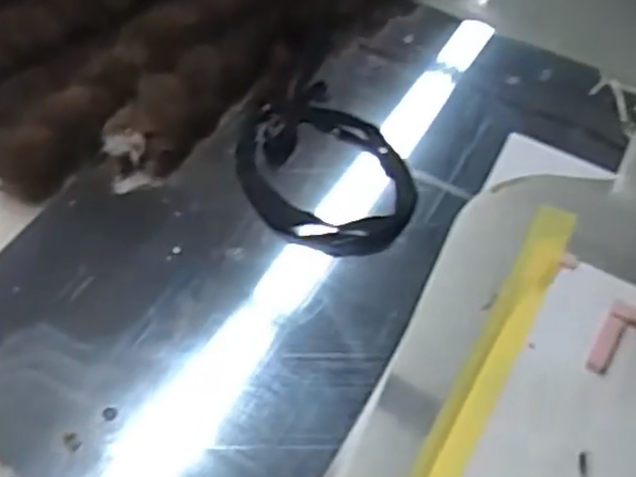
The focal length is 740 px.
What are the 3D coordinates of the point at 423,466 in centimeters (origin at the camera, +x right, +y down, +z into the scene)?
(5.4, 11.7, 38.3)

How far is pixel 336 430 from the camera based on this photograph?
390 millimetres

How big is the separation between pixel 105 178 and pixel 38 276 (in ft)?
0.318

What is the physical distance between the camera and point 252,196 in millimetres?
478

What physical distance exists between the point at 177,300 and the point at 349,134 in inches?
6.77

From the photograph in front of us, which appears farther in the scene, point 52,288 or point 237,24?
point 237,24

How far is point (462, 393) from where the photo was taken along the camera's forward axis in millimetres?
407

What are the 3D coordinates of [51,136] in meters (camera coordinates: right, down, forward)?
(-0.174, -0.067, 0.474)

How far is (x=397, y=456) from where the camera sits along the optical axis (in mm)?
384

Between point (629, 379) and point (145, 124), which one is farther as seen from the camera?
point (145, 124)

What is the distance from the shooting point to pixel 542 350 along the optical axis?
42.5 cm

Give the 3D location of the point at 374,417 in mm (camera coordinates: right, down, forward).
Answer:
(30, 95, 397)

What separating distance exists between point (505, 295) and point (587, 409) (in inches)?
3.01

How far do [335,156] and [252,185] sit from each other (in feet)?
0.221

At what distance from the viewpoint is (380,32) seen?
0.664m

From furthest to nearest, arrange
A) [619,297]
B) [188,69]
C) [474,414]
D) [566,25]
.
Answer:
[566,25] > [188,69] > [619,297] > [474,414]

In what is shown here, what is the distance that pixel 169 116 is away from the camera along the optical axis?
481 millimetres

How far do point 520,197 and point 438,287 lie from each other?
0.090 meters

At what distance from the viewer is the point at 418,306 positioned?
441mm

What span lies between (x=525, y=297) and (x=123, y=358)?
0.235 meters

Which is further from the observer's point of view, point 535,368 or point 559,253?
point 559,253

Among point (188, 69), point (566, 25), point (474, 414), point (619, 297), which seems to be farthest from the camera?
point (566, 25)

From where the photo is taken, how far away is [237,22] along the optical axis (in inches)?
20.18
